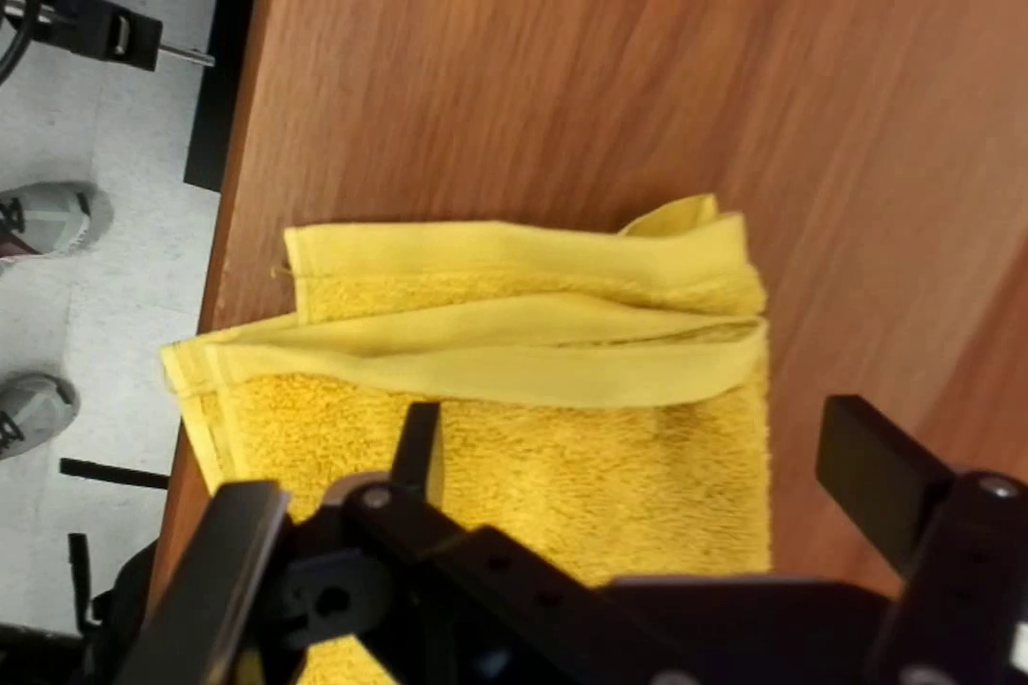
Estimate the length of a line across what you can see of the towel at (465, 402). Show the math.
True size ~ 17.1 cm
Opposite edges: (185, 423), (766, 381)
Size in pixels = sqrt((766 - 185)**2 + (423 - 381)**2) = 583 px
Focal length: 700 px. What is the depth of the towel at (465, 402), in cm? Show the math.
Depth = focal length * true size / size in pixels = 700 * 17.1 / 583 = 20.5 cm
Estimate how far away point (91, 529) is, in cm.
105.9
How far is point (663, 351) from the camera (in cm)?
19.9
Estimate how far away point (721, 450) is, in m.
0.21
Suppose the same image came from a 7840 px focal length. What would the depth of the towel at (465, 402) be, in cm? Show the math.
Depth = focal length * true size / size in pixels = 7840 * 17.1 / 583 = 230.0 cm
